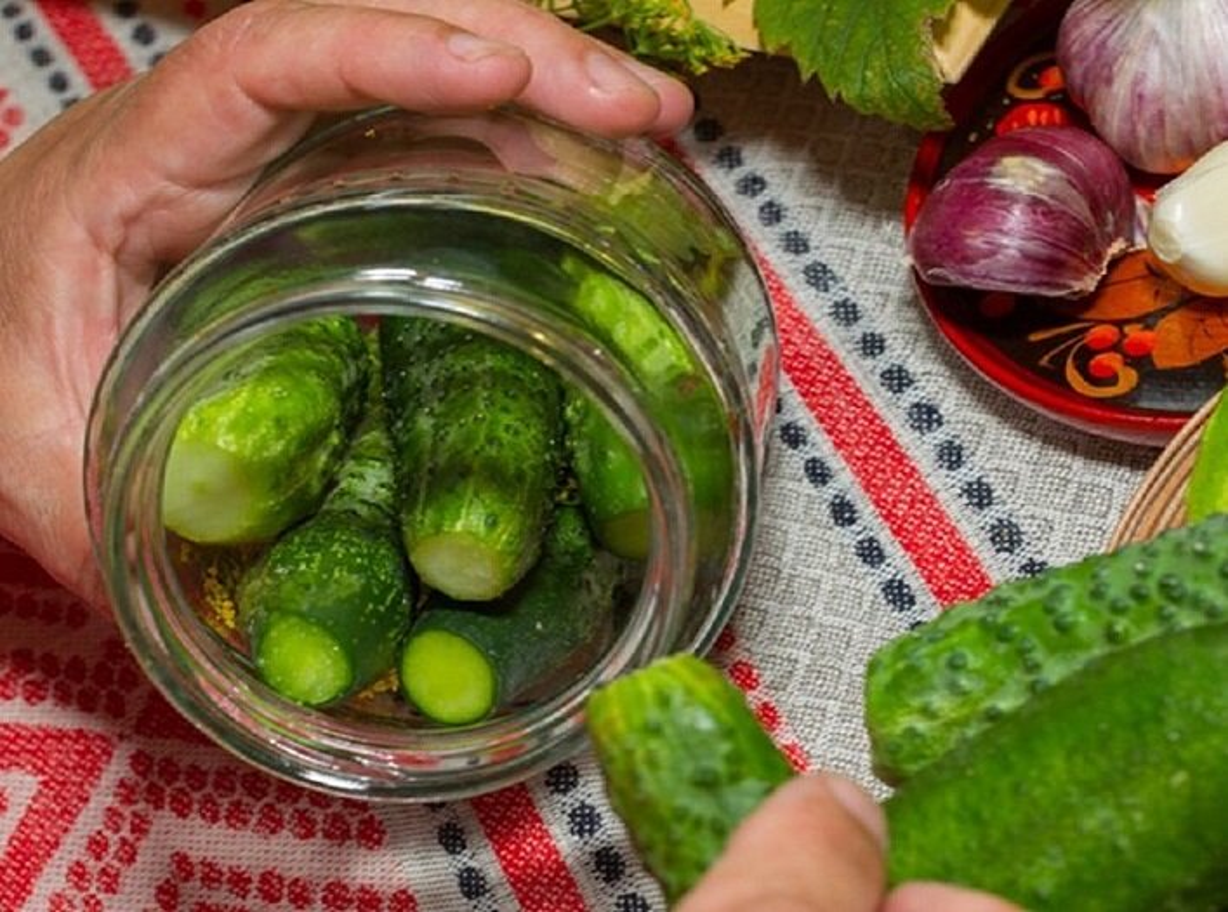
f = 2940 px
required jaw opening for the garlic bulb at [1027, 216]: 4.2 centimeters
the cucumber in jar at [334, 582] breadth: 2.5 centimeters
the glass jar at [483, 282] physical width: 9.5 centimeters
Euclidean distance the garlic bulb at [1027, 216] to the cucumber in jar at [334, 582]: 15.7 centimeters
